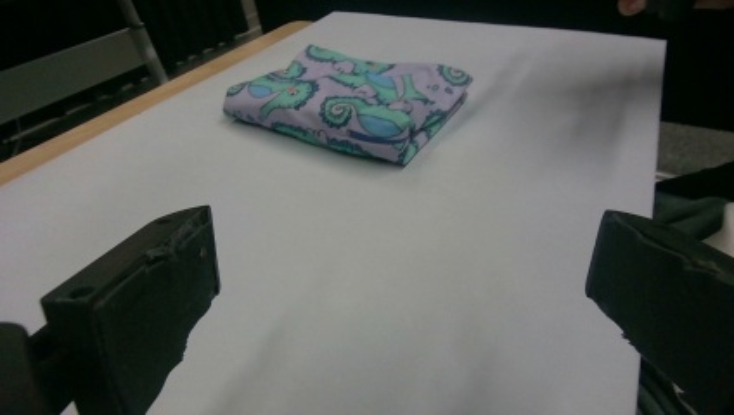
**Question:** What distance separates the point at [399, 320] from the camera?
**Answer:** Estimated at 0.210 m.

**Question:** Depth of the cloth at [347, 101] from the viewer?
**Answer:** It's about 0.322 m away.

